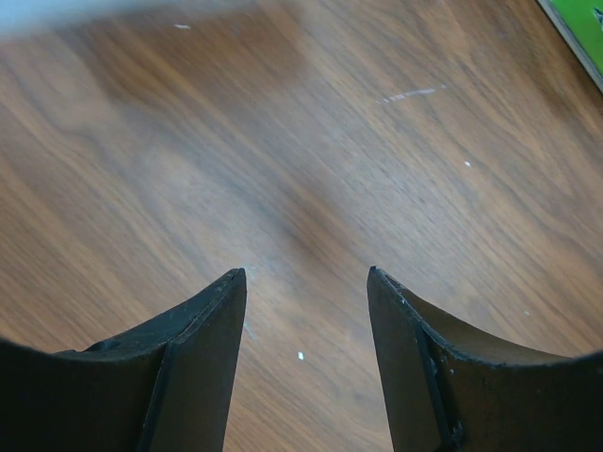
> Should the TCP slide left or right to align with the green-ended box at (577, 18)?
right
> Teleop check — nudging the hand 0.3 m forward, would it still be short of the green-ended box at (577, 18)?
No
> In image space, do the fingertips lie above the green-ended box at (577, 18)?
No
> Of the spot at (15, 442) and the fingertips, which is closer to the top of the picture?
The fingertips
